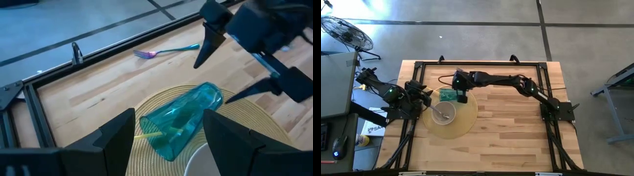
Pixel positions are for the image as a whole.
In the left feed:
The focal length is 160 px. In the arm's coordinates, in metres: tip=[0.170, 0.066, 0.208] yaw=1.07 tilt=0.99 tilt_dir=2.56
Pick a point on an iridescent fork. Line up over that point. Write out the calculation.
Iridescent fork: at (166, 51)
Going straight down, the gripper lands at: (148, 172)
Error right in the image ~ 0.043 m
Error up in the image ~ 0.323 m
Image right, in the arm's axes = (cos(yaw), sin(yaw)) = (cos(1.07), sin(1.07)) = (0.480, 0.877)
Image up, in the arm's axes = (-sin(yaw), cos(yaw)) = (-0.877, 0.480)
Move = error right * image right + error up * image up = 0.043 * (0.480, 0.877) + 0.323 * (-0.877, 0.480) = (-0.263, 0.193) m
New position = tip + move = (0.170, 0.066) + (-0.263, 0.193) = (-0.093, 0.259) m
Length of the move = sqrt((-0.263)**2 + 0.193**2) = 0.326 m
Lined up already (within 0.02 m)? 0.326 >= 0.02, so no
